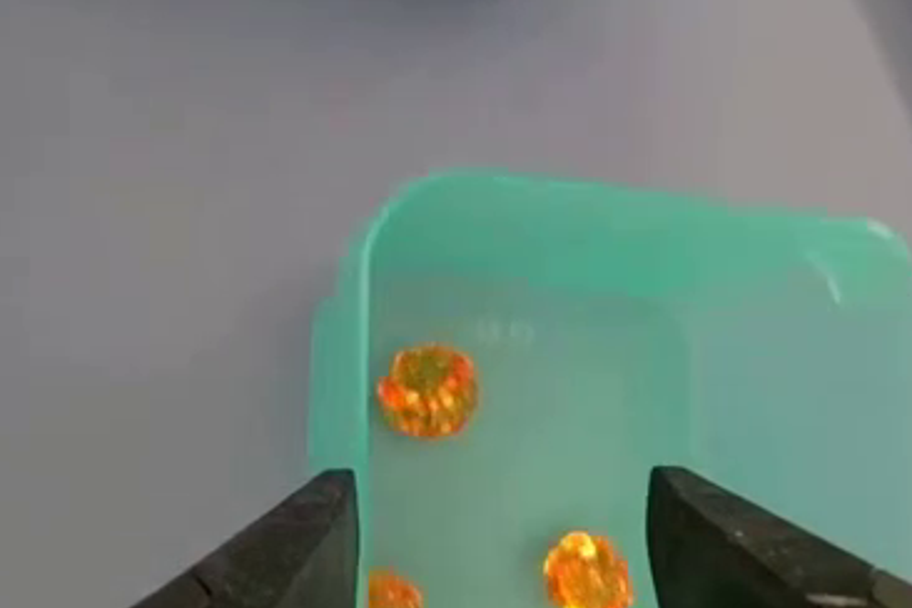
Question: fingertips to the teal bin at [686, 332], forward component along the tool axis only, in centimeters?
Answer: 12.0cm

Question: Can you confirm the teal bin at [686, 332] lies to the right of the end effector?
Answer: yes

